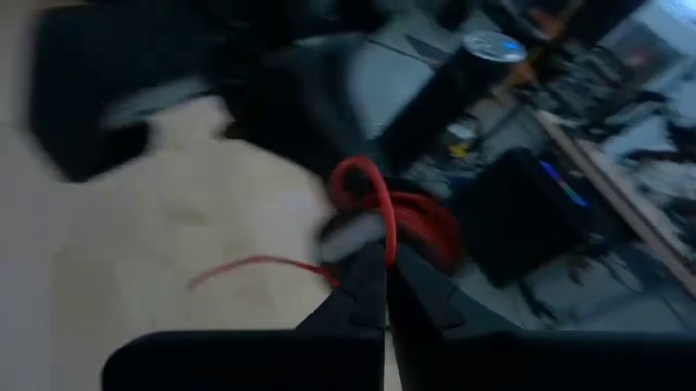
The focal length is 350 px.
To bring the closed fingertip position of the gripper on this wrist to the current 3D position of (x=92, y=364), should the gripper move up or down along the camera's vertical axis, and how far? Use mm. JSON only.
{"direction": "down", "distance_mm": 100}

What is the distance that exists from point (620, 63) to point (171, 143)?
379.6cm

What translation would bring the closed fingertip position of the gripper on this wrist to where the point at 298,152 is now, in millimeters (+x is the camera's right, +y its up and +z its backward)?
(-35, 39, -51)

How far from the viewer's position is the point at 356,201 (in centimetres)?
16.3

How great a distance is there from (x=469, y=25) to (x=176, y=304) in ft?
18.875

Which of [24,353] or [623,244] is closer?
[24,353]

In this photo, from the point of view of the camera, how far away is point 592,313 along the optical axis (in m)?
2.435

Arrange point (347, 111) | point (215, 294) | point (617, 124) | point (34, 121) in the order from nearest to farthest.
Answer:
point (34, 121) < point (347, 111) < point (215, 294) < point (617, 124)

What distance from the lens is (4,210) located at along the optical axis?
27.4cm

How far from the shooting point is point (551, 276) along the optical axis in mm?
2602

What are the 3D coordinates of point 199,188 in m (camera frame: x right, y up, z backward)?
(-0.167, 0.010, -0.388)

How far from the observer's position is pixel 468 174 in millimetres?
2589

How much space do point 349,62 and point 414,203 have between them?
0.074 m

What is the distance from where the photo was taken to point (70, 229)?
0.956ft

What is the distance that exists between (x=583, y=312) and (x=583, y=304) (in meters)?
0.117

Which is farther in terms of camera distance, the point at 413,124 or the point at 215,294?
the point at 413,124

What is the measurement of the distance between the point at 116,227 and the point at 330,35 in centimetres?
27.0

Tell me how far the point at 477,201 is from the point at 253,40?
208.5 cm

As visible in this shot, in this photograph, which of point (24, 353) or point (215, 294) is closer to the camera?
point (24, 353)

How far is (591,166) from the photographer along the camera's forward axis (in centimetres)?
191.0

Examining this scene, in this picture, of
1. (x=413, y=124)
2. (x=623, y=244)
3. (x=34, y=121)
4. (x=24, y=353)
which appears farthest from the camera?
(x=623, y=244)

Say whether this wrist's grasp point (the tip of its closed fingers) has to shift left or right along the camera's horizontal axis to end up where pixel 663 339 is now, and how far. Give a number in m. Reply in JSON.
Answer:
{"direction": "right", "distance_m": 0.020}

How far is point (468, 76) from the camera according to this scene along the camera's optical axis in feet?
2.743

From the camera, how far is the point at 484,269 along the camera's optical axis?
2.120 metres

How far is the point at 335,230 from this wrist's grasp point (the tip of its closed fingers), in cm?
5.6

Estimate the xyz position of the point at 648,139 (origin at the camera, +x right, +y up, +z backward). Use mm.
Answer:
(2086, 410, -2447)

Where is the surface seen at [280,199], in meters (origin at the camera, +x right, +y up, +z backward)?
(-0.090, -0.002, -0.446)
